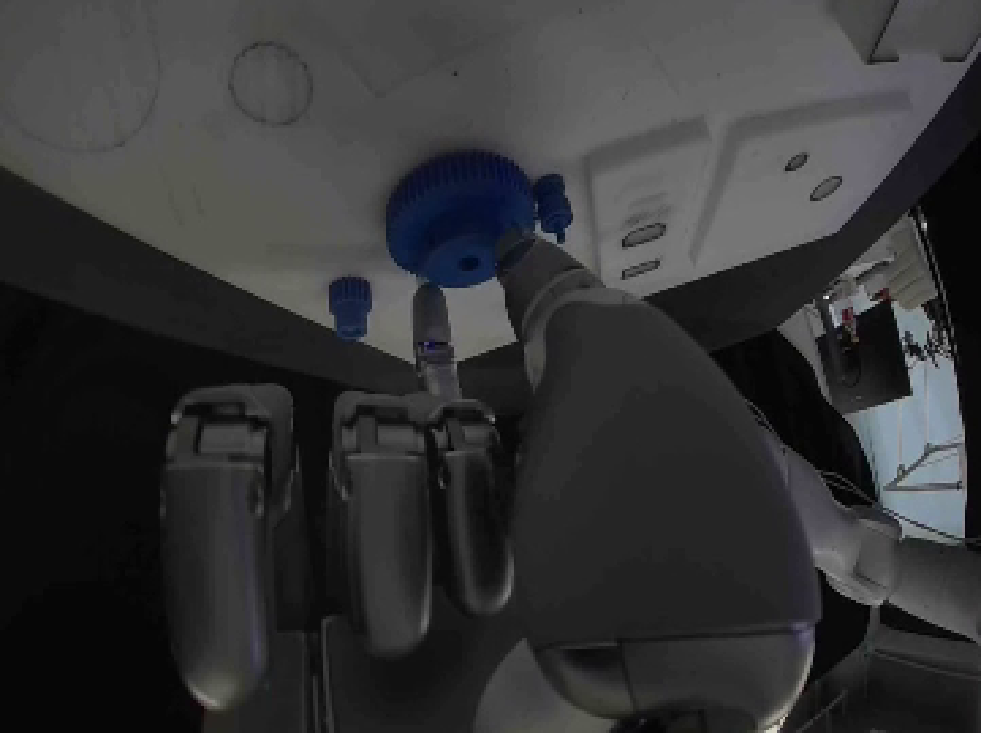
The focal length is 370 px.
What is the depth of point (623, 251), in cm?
19.1
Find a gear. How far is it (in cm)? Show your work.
Position in the image: (460, 215)
Endpoints: (409, 272), (504, 158)
Apparent size = √((504 − 409)² + (272 − 158)²) = 148 px
Real size ≈ 5.2 cm
Distance from the camera = focal length × real size / apparent size = 370 × 5.2 / 148 = 13.0 cm
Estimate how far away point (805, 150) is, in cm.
12.8
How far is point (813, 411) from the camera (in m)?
1.17
